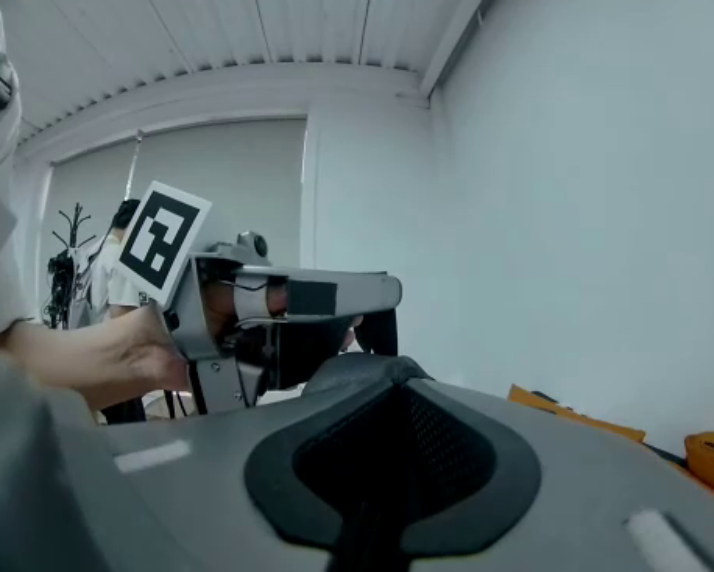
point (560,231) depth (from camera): 2.3 ft
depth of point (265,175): 6.3 ft
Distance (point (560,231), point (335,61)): 7.4 ft
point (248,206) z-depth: 6.3 ft
